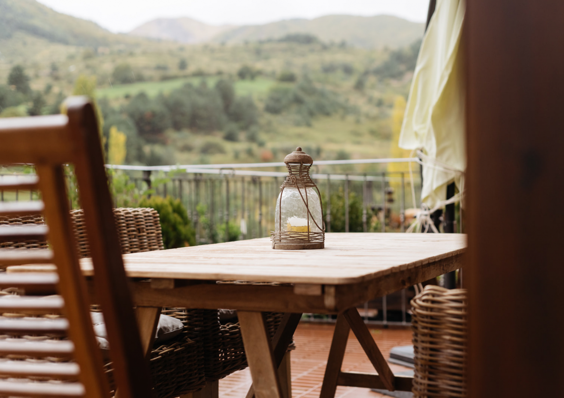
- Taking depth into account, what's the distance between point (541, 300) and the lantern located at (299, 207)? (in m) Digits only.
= 1.24
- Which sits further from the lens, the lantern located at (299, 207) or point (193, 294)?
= lantern located at (299, 207)
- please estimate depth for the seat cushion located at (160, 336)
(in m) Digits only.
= 2.47
